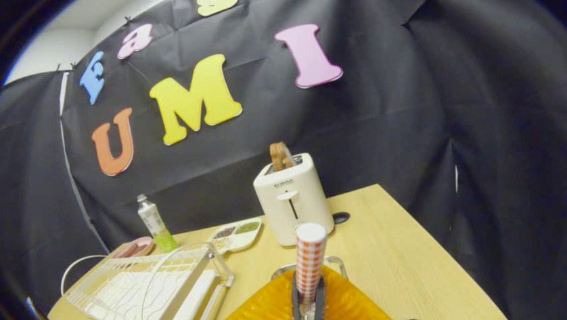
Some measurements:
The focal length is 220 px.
Which one is deeper in the image, the white toaster at <293, 198> or the wooden table at <411, 274>?
1. the wooden table 2. the white toaster
-> 2
is the divided snack tray at <237, 233> further away than 100 centimetres from cam
1. Yes 2. No
-> 2
Determine whether the ridged orange plate at <268, 310> is positioned farther from the camera than pixel <252, 269>.
1. Yes 2. No
-> 2
distance camera pixel <465, 306>
1. 11.3 centimetres 2. 7.0 centimetres
-> 1
What's the range from the camera to the small bottle at <152, 221>?
1. 32.4 centimetres 2. 52.6 centimetres
-> 2
